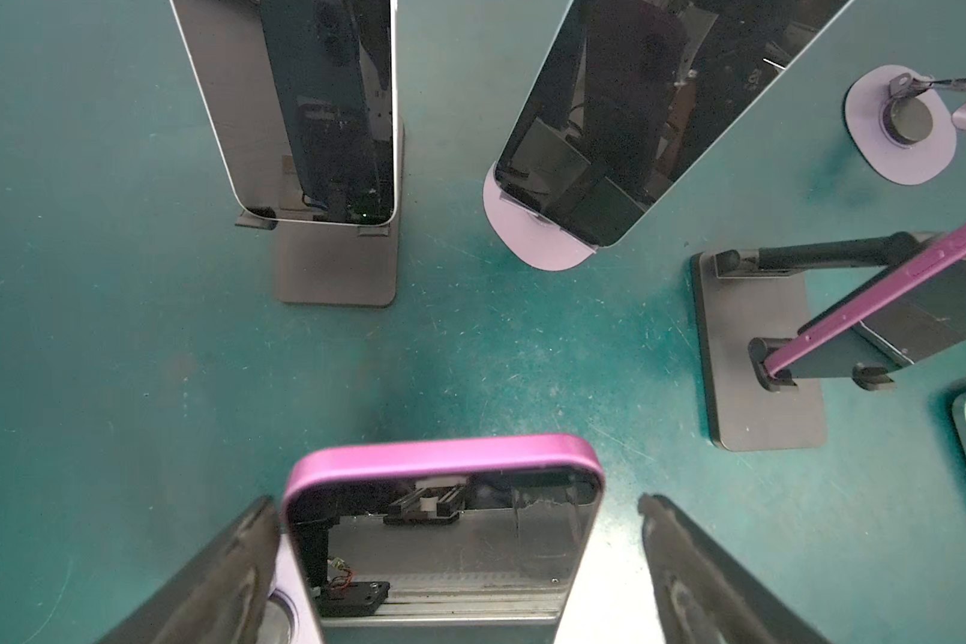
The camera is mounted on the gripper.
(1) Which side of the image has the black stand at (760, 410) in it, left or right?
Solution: right
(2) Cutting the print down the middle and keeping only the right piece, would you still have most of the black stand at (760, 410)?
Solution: yes
